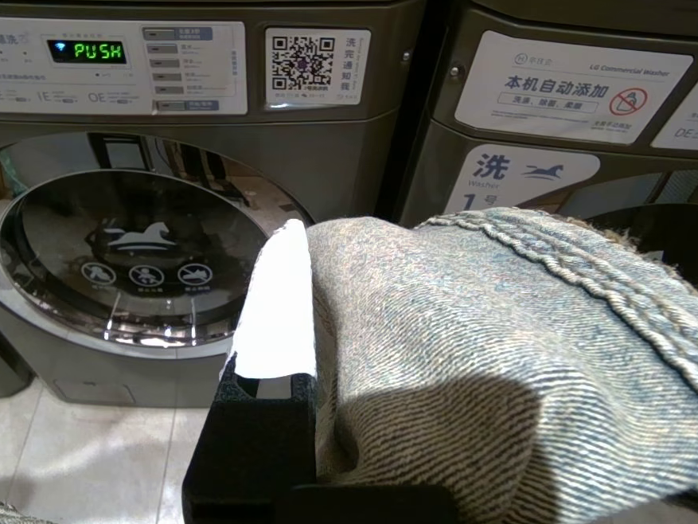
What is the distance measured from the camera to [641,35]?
1.604ft

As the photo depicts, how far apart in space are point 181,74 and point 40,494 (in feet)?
3.364

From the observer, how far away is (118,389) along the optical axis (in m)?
1.094

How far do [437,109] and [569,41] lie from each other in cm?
14.2

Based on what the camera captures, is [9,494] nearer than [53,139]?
No

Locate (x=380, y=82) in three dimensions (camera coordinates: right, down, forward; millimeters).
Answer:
(31, -189, 548)

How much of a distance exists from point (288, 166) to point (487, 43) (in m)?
0.252

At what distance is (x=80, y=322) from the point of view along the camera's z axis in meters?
0.846

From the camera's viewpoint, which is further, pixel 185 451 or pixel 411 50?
pixel 185 451

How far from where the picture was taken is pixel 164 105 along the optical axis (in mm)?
518

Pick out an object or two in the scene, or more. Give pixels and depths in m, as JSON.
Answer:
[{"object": "floor", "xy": [82, 447], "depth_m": 1.125}, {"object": "washer", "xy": [130, 257], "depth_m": 0.744}]

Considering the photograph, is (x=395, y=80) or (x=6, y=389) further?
(x=6, y=389)

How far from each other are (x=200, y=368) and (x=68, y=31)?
2.351ft

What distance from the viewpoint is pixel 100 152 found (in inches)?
22.50

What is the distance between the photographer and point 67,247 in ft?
2.335

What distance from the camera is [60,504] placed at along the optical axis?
1.050m

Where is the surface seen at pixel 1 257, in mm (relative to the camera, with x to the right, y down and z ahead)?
(-511, -6, 704)

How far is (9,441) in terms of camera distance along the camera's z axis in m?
1.105
